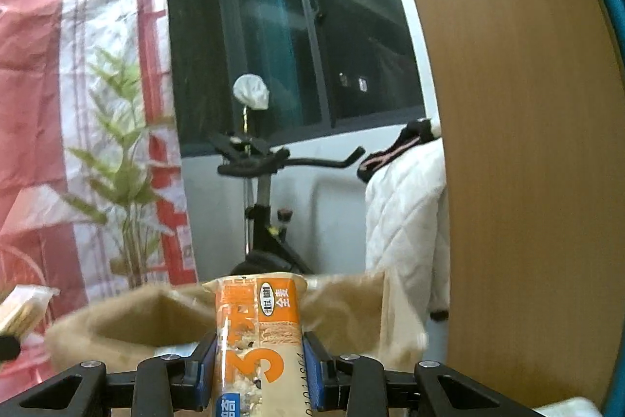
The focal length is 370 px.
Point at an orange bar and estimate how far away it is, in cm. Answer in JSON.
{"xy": [260, 354], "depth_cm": 11.4}
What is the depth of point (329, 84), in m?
1.432
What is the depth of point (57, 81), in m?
0.856
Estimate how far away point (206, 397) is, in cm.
10.0
